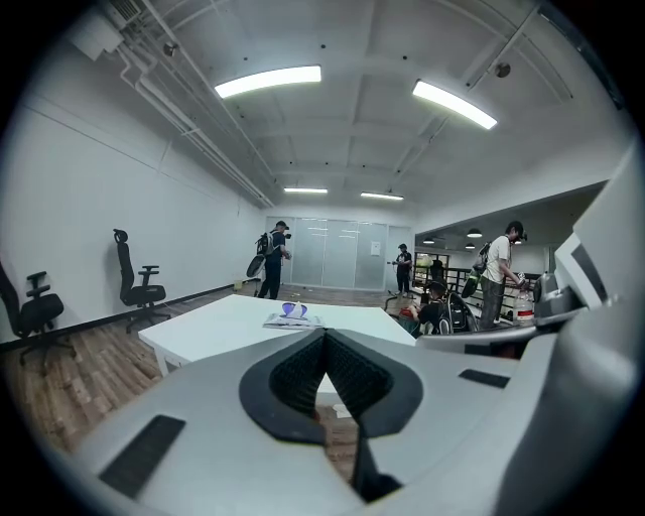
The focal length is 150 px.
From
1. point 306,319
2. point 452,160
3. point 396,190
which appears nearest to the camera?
point 306,319

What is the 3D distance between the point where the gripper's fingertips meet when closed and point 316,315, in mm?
591

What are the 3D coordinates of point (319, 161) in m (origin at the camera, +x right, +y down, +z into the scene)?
(-0.062, -2.691, 3.873)

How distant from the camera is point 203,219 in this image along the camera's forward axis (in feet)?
8.502

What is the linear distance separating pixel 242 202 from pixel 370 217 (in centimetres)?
406.6

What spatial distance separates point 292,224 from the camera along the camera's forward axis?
5.037 metres

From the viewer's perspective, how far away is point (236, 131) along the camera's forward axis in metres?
2.393

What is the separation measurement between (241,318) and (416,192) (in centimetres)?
594.4

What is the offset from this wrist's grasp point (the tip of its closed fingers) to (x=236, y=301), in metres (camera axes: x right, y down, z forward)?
(-0.456, 0.180, 0.608)

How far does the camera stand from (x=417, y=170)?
11.719 ft

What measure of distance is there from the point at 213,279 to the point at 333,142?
4.207 metres

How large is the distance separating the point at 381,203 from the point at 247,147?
14.489 ft

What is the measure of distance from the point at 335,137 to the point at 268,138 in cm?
158.0

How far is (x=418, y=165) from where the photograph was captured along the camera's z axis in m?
3.356

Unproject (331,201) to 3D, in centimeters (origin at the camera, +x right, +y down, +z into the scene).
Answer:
(30.5, -193.5, 504.2)

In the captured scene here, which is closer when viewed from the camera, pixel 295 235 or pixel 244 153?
pixel 244 153

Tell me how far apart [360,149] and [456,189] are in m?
2.605

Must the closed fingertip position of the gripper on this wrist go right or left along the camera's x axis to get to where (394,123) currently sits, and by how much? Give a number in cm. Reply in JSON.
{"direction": "right", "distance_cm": 142.6}

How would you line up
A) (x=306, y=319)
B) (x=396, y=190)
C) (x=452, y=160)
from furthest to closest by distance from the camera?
(x=396, y=190)
(x=452, y=160)
(x=306, y=319)

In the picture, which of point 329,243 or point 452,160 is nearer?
point 452,160

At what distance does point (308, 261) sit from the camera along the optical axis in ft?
16.262

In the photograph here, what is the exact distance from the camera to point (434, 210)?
3.786 metres

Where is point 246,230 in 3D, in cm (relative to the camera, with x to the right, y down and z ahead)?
(-226.7, -81.0, 425.2)

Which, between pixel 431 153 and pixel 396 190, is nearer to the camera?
pixel 431 153

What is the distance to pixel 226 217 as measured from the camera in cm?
332.5

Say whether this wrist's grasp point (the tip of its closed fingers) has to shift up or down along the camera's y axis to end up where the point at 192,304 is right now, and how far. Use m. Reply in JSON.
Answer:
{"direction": "down", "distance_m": 0.770}

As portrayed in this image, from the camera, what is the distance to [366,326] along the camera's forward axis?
0.582 meters
